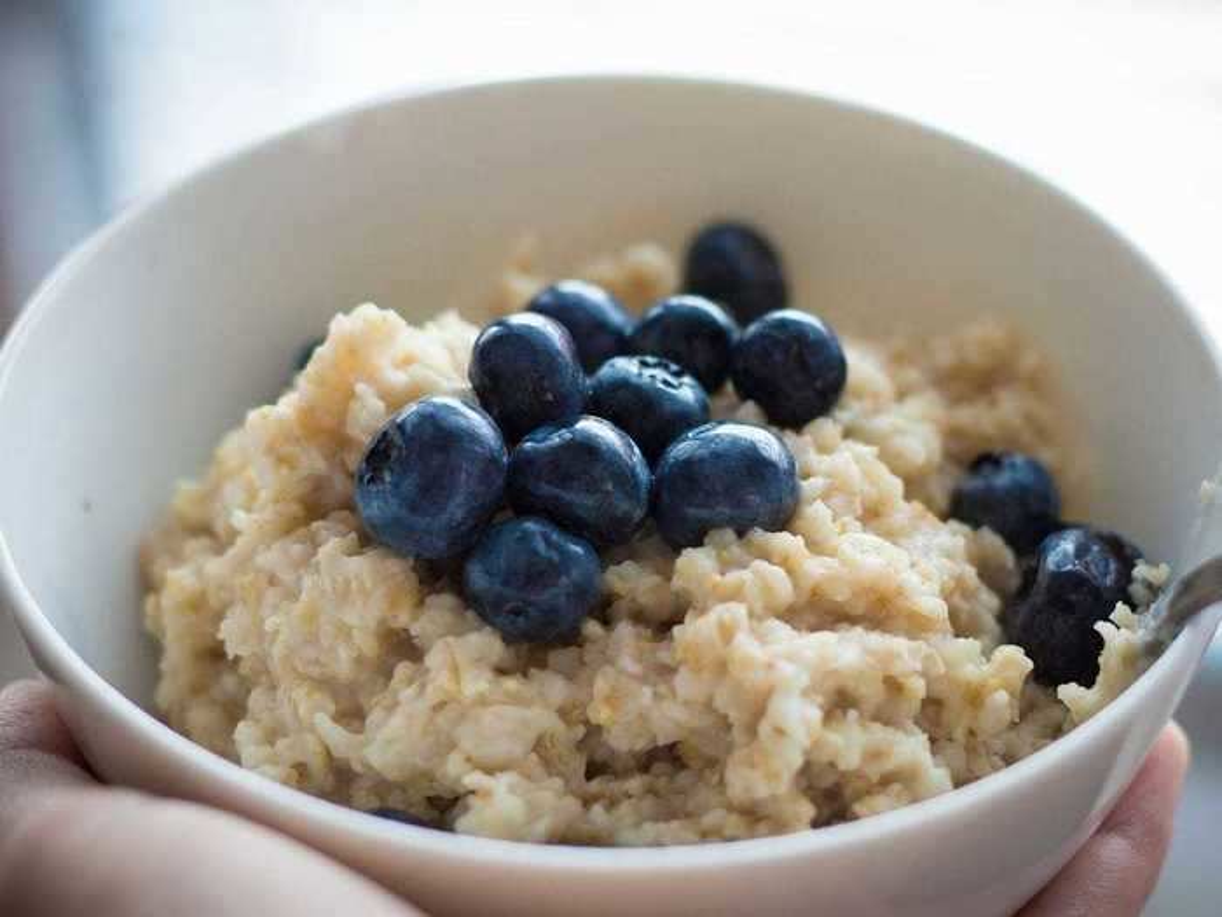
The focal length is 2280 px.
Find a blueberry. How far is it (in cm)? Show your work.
Position in the image: (432, 479)
Opposite edges: (390, 547), (477, 407)
Span in the image = √((477 − 390)² + (547 − 407)²) = 165 px
Real span ≈ 1.6 cm
Distance from the camera = focal length × real span ÷ span in the image = 2280 × 1.6 ÷ 165 = 22.1 cm
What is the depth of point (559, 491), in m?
0.222
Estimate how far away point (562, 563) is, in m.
0.219
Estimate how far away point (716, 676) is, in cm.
21.2
